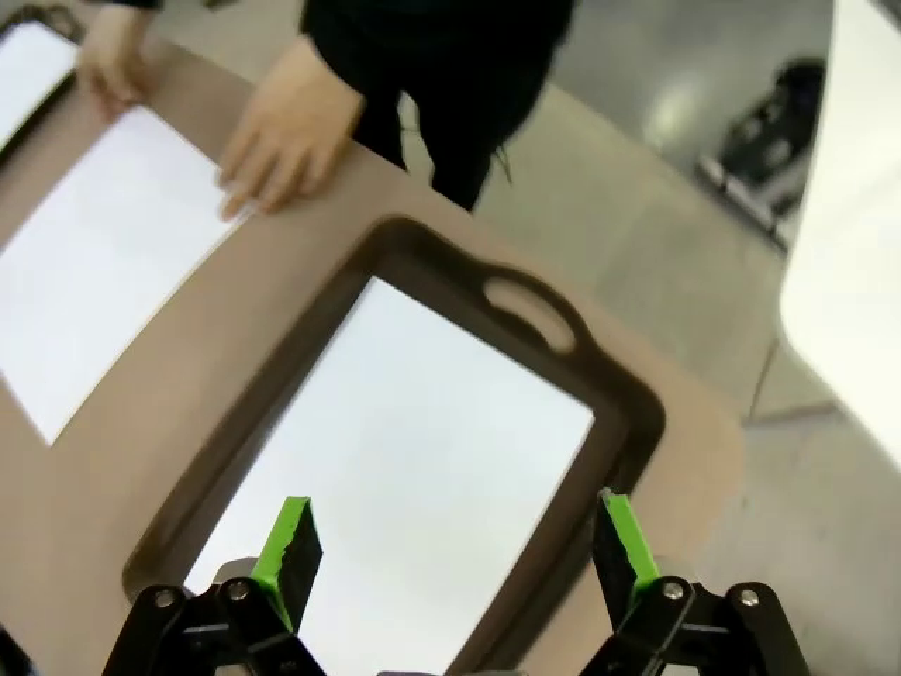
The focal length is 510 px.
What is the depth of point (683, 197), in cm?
132.5
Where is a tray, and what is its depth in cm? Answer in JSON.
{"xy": [401, 252], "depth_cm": 41.5}
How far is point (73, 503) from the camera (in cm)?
38.1
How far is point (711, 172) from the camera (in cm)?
133.8
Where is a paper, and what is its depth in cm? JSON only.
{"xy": [430, 449], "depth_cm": 37.7}
